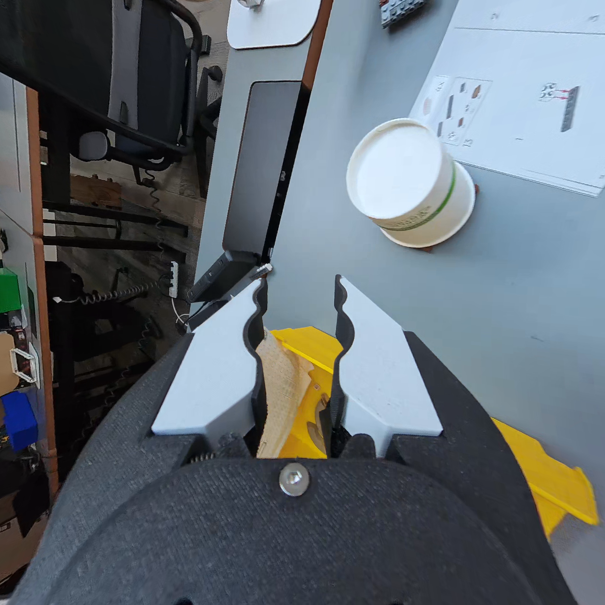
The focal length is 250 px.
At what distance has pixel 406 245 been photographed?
0.883 ft

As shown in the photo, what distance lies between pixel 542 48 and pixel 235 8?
404 millimetres

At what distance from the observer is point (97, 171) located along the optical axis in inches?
93.28

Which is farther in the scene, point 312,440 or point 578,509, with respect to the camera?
point 312,440

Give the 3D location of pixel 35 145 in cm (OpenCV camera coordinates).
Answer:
(-103.4, -60.9, 98.1)

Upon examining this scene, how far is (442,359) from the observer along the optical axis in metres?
0.28

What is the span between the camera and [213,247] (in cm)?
46.8

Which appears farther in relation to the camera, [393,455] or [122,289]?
[122,289]

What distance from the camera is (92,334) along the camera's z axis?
1839 mm

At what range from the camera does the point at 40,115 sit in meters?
1.04

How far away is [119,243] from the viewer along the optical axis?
1.64 meters

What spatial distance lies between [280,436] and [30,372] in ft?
6.16

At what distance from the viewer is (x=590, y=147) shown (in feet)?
0.66

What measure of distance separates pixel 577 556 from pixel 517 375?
0.17 metres

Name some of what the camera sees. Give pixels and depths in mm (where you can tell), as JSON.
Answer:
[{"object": "green band", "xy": [441, 206]}, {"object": "dark grey studded plate", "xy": [404, 9], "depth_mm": 247}]

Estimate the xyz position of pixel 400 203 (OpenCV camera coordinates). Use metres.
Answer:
(0.065, -0.066, 0.169)

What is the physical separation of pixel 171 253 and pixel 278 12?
174.1 centimetres

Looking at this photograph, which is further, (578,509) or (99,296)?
(99,296)
